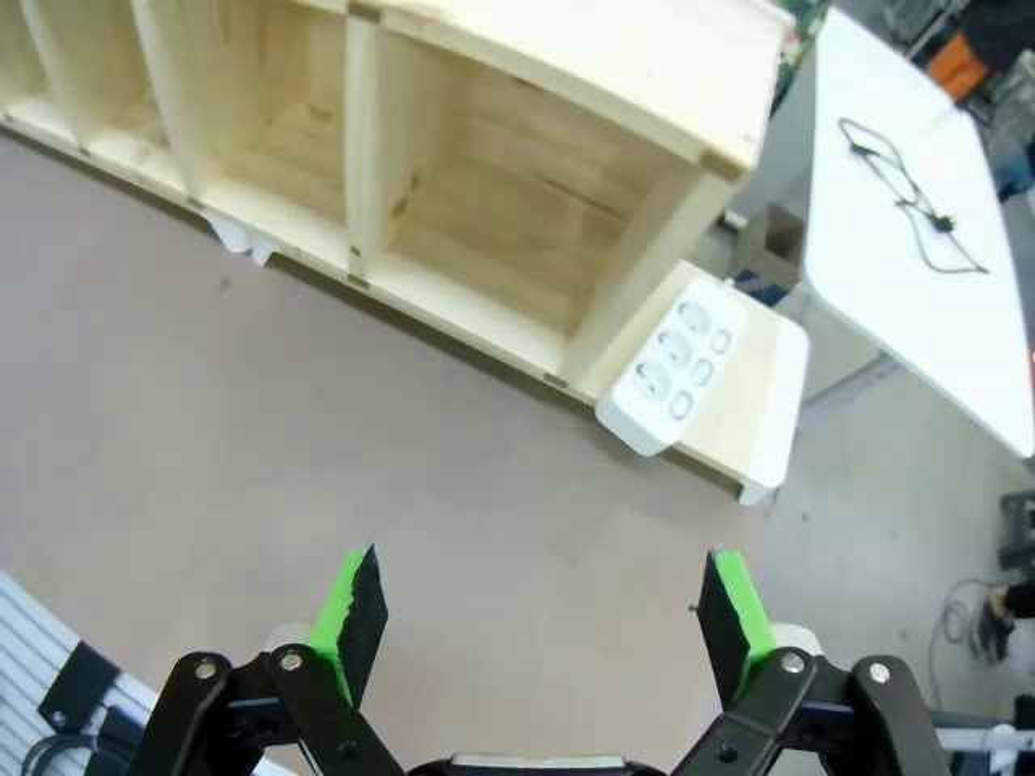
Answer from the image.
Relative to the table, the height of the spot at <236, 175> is seven centimetres.
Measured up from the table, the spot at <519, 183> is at eight centimetres.
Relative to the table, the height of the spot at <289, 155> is seven centimetres.
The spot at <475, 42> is thirty-four centimetres above the table.
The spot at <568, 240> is seven centimetres above the table.
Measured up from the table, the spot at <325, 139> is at seven centimetres.
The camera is fifty centimetres above the table.
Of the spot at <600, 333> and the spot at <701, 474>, the spot at <701, 474> is lower.
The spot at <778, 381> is five centimetres above the table.
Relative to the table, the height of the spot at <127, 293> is zero centimetres.
